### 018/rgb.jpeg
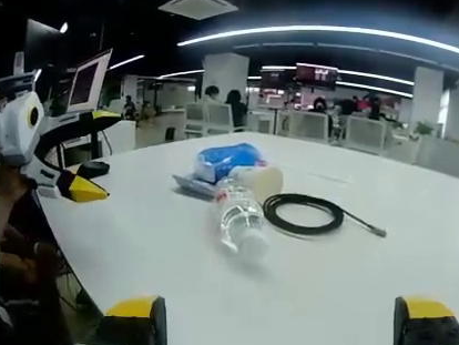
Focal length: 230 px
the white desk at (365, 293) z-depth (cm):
20
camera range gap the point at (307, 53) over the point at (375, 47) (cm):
109
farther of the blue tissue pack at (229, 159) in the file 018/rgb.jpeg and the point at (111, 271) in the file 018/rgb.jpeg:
blue tissue pack at (229, 159) in the file 018/rgb.jpeg
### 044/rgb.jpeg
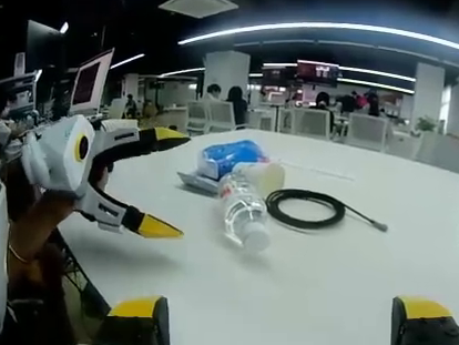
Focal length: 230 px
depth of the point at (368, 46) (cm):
422
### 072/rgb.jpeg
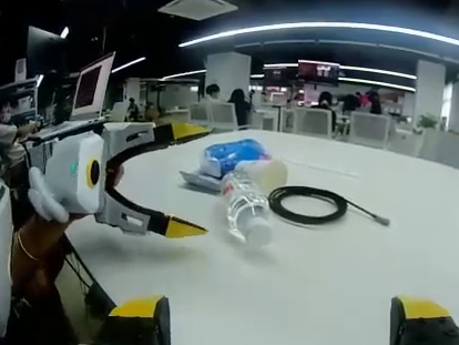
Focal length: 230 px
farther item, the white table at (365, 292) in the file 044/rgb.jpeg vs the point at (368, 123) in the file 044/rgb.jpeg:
point at (368, 123) in the file 044/rgb.jpeg
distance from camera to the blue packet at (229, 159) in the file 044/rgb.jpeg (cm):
49
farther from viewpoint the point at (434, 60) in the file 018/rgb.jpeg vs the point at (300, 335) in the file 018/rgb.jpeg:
point at (434, 60) in the file 018/rgb.jpeg
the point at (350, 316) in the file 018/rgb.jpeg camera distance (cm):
17
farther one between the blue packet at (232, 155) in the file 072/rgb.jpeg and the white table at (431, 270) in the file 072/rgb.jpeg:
blue packet
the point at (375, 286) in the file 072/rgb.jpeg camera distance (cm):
19
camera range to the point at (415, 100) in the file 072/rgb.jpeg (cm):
422
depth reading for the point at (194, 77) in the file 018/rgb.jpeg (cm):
557
